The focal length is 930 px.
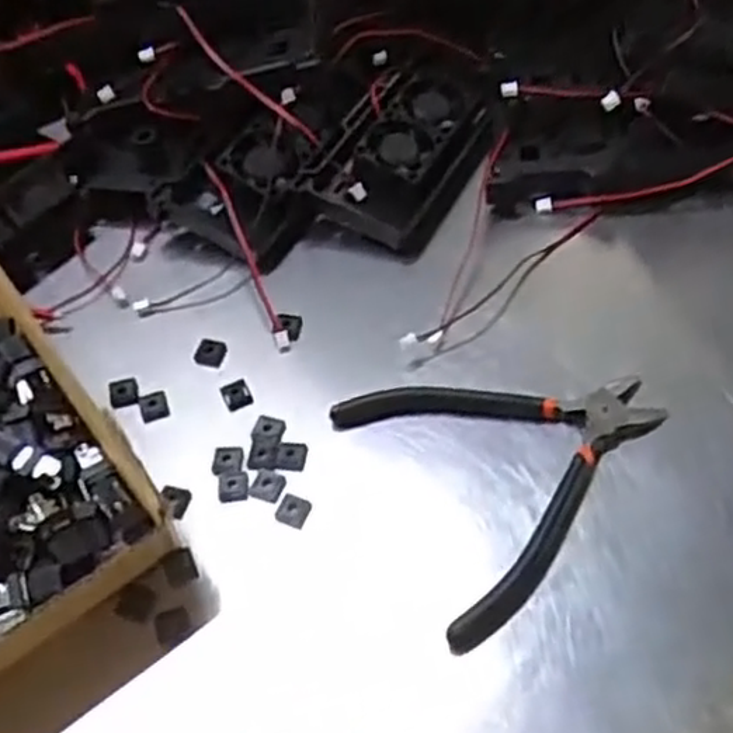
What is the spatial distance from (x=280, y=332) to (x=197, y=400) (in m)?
0.05

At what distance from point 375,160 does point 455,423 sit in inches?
6.44

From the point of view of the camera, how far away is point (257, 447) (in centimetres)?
44.0

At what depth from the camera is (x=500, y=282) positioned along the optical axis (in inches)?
19.25

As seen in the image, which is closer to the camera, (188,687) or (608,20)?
(188,687)

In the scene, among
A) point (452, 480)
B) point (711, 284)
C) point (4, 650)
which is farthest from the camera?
point (711, 284)

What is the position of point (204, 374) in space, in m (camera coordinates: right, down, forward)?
(-0.081, 0.004, 0.474)

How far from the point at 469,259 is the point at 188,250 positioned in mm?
156

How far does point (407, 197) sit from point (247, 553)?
21.5 centimetres

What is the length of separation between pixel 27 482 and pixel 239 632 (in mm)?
109

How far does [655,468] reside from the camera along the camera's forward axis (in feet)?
1.36

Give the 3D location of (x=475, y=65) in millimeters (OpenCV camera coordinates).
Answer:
(66, -182, 559)

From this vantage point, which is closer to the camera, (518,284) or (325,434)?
(325,434)

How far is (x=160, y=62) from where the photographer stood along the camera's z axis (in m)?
0.54

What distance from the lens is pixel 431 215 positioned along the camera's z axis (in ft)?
1.68

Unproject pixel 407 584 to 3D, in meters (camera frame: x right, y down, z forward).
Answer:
(0.018, 0.095, 0.400)

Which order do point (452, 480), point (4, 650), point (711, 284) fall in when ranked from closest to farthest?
point (4, 650) → point (452, 480) → point (711, 284)

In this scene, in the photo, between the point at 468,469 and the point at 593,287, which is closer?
the point at 468,469

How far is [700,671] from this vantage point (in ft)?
1.17

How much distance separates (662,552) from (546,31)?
0.32 meters

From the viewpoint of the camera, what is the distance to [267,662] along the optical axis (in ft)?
1.27

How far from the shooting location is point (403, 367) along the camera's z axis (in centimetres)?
46.1

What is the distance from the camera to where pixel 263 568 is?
0.41 metres
